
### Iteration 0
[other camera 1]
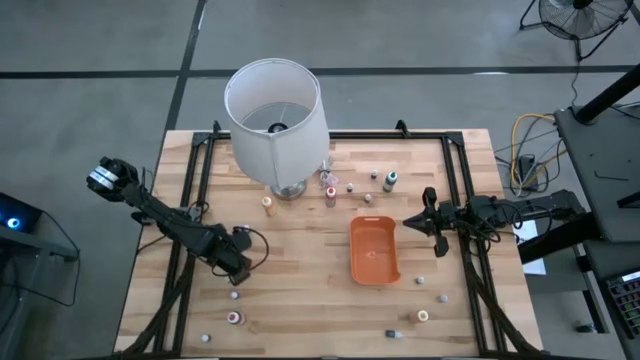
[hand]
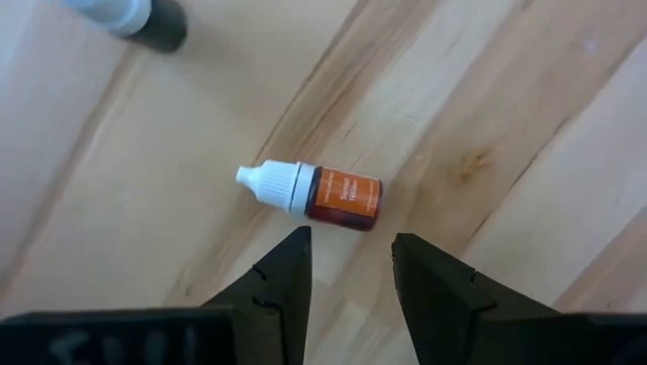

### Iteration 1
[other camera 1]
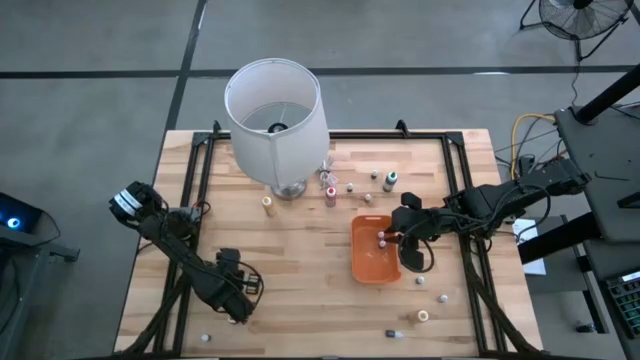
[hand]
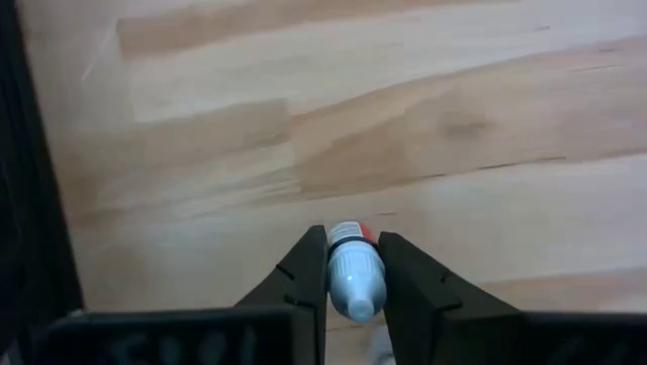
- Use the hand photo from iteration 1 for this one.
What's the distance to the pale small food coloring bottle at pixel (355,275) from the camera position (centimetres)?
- Around 8.5cm.

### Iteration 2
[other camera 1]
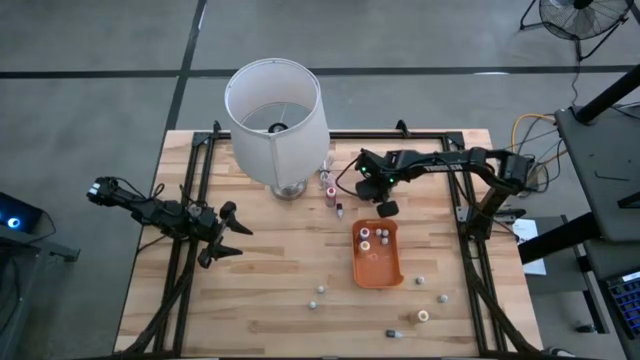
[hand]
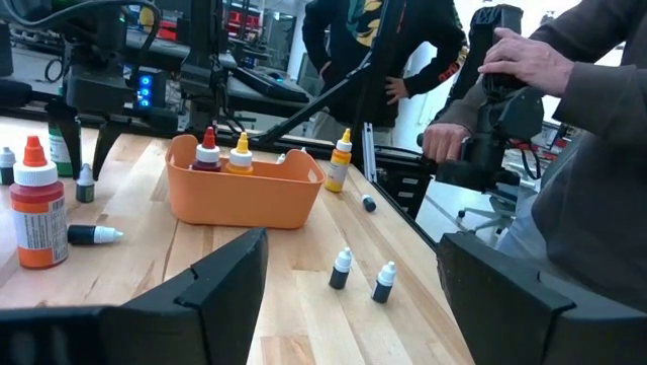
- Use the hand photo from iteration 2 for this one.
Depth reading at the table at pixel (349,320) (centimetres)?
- Roughly 35.4cm from the viewpoint.
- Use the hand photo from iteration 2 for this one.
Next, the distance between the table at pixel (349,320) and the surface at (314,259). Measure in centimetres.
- I get 10.2cm.
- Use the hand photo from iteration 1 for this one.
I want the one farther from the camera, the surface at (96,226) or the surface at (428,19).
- The surface at (96,226), it's more distant.
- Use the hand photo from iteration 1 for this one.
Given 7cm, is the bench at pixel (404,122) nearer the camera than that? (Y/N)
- N.
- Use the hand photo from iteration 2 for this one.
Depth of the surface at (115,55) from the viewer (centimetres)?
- Roughly 37.2cm from the viewpoint.
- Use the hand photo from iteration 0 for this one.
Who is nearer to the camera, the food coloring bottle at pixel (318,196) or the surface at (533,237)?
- The nearer one is the food coloring bottle at pixel (318,196).
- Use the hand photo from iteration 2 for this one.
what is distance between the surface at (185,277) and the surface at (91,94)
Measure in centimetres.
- Looks like 38.2cm.
